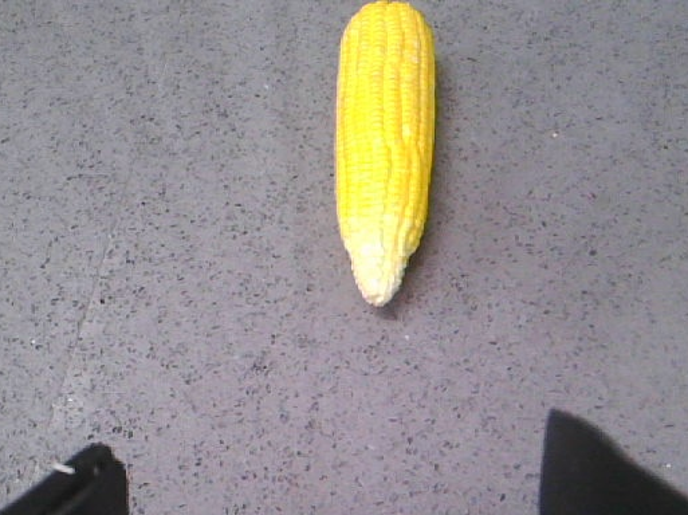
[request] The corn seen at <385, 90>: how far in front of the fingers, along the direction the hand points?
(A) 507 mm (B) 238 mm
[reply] B
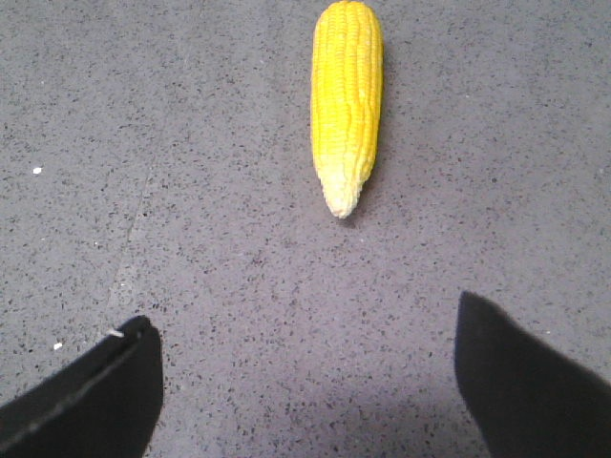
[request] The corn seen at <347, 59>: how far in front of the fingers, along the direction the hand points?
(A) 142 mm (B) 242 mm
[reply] B
